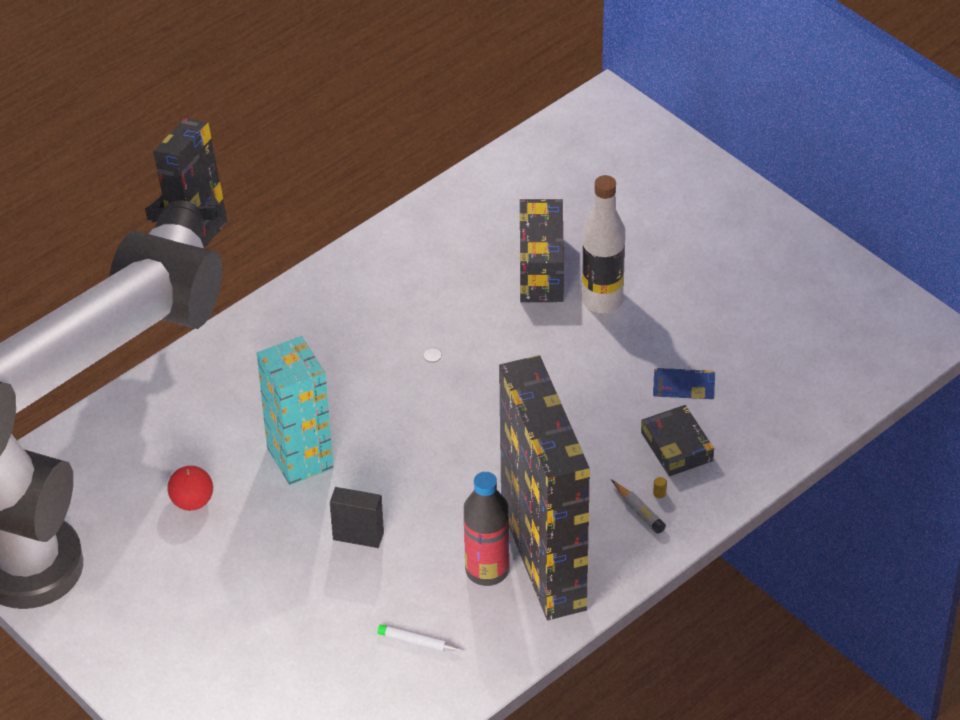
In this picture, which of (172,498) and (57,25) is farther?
(57,25)

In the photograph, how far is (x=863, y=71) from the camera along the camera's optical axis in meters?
3.864

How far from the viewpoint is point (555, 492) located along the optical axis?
3.433 metres

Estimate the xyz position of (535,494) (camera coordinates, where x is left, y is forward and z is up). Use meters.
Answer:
(-0.070, 3.503, -0.170)

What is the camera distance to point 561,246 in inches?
156.46

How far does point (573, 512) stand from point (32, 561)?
721 millimetres

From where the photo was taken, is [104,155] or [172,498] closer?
[172,498]

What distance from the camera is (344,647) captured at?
3596 millimetres

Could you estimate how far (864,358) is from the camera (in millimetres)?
3928

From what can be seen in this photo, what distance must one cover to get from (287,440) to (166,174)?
42.9 centimetres

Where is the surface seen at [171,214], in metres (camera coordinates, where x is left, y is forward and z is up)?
(0.423, 3.808, 0.200)

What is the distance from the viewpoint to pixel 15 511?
11.542 feet

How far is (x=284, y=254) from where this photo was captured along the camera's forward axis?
541.1 centimetres

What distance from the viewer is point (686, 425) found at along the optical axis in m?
3.809

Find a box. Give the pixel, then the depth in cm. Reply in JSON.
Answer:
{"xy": [541, 250], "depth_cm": 396.9}

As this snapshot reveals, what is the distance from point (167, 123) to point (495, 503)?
231.0 centimetres

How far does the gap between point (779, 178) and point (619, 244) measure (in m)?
0.369

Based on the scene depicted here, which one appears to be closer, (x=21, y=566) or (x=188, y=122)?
(x=21, y=566)
